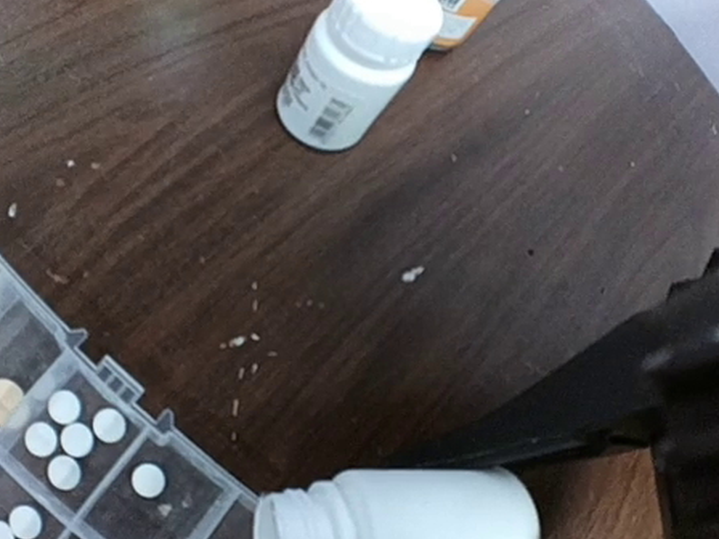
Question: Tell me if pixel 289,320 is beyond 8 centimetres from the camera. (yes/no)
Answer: yes

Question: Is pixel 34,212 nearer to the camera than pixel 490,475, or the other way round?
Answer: pixel 490,475

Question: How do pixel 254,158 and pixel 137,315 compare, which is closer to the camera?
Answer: pixel 137,315

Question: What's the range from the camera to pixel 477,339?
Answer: 17.7 centimetres

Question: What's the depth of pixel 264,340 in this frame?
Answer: 14.8 centimetres

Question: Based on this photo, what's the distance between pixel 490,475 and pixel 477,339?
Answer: 7.4 centimetres

